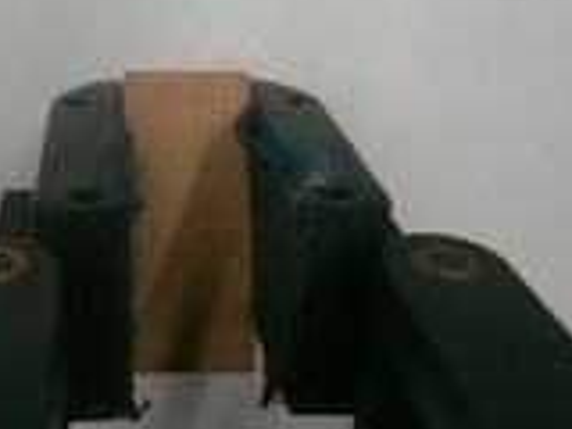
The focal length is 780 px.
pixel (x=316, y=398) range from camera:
9.0 cm
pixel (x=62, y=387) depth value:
6.9 cm
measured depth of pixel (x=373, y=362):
8.7 cm
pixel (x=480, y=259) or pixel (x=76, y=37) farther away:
pixel (x=76, y=37)
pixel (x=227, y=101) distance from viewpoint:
10.2 cm
